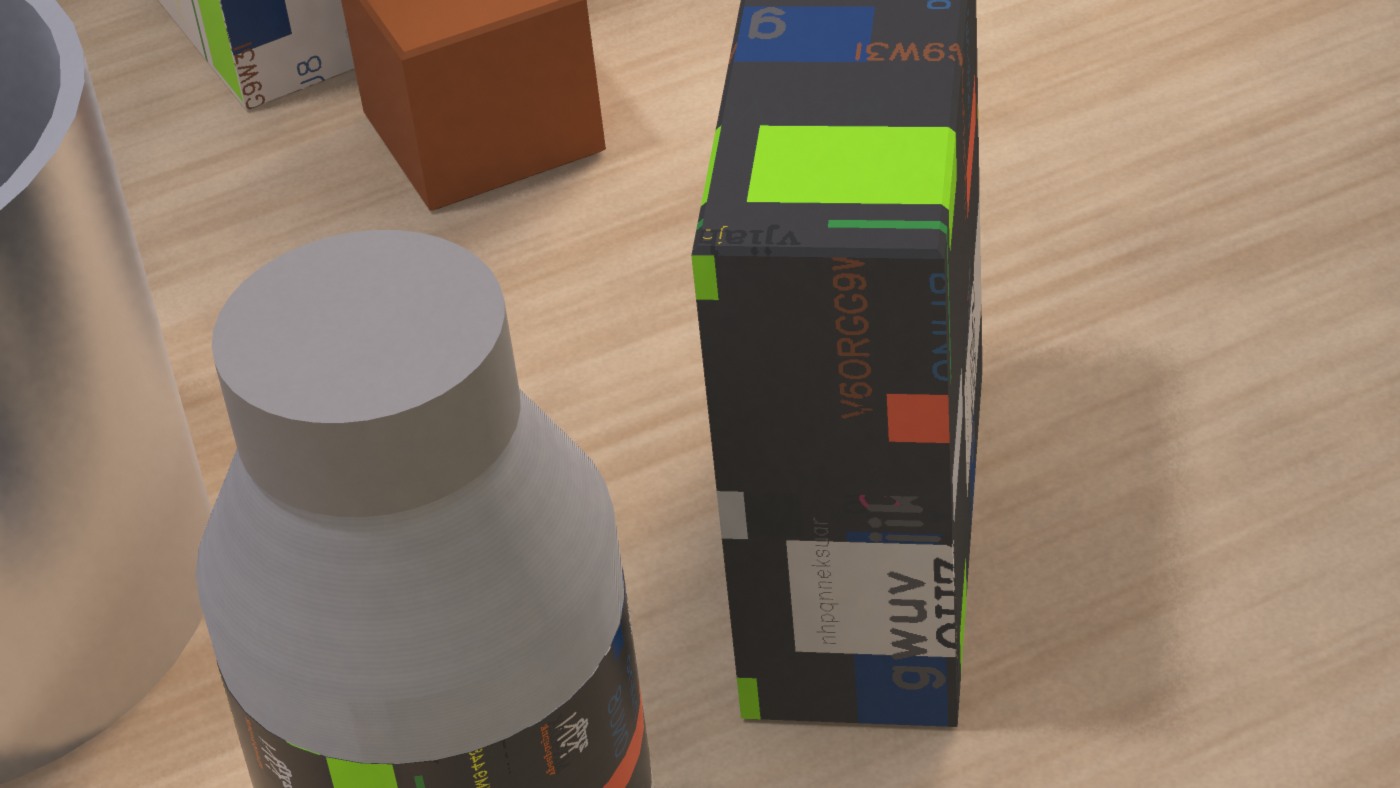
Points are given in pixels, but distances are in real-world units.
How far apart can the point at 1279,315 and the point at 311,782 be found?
0.190 meters

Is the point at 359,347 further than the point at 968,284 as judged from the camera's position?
No

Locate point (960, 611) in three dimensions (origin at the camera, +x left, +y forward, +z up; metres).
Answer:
(-0.035, 0.370, -0.029)

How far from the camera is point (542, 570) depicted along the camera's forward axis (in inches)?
11.39

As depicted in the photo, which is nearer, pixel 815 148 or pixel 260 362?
pixel 260 362

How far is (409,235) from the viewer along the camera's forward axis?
0.957ft

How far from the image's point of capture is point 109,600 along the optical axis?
1.221 feet

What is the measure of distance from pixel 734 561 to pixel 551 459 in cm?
6.4

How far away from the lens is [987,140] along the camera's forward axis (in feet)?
1.524

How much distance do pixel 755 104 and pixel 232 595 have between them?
0.092m

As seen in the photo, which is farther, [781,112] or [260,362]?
[781,112]

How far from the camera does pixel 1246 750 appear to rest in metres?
0.363

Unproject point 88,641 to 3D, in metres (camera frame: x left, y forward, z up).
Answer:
(0.082, 0.372, -0.033)

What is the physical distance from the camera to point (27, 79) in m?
0.378

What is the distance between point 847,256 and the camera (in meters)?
0.316

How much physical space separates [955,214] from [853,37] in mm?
28

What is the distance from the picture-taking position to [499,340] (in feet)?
0.915

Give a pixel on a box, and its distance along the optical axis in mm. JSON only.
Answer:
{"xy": [845, 353], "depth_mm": 326}
